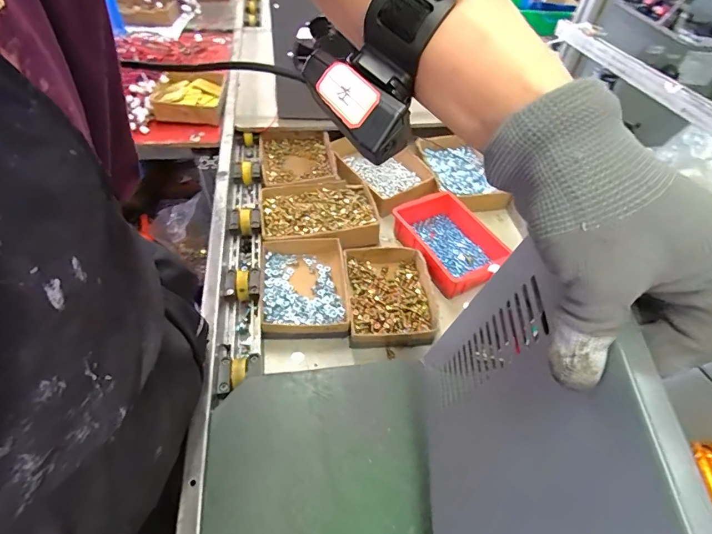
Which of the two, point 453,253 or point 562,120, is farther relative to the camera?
point 453,253

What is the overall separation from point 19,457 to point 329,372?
1.200ft

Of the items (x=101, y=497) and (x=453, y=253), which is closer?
(x=101, y=497)

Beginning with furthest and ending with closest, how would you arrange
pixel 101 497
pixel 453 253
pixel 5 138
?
pixel 453 253 > pixel 101 497 > pixel 5 138

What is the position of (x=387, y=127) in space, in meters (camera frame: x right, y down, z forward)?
(0.017, -0.074, 0.219)

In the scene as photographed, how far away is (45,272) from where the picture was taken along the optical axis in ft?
0.537

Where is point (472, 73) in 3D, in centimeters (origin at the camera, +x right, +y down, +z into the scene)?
(5.5, -9.1, 19.2)

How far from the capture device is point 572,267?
0.164 m

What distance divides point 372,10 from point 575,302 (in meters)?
0.172

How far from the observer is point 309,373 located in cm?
50.4

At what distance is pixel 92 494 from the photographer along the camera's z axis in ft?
0.898

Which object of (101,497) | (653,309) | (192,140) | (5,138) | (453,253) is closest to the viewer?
(5,138)

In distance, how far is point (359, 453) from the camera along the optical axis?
445 mm

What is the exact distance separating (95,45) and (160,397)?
0.769ft

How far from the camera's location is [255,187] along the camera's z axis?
2.667ft

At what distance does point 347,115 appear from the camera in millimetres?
228

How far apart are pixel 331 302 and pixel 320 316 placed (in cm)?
3.5

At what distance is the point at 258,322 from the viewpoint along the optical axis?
0.616 meters

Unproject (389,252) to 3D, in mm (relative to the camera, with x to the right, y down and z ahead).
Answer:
(60, -26, 743)

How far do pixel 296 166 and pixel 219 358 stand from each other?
1.658 ft

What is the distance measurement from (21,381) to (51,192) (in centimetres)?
7.5

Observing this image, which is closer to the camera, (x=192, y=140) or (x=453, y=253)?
(x=453, y=253)

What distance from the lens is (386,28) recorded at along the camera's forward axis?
0.207 metres
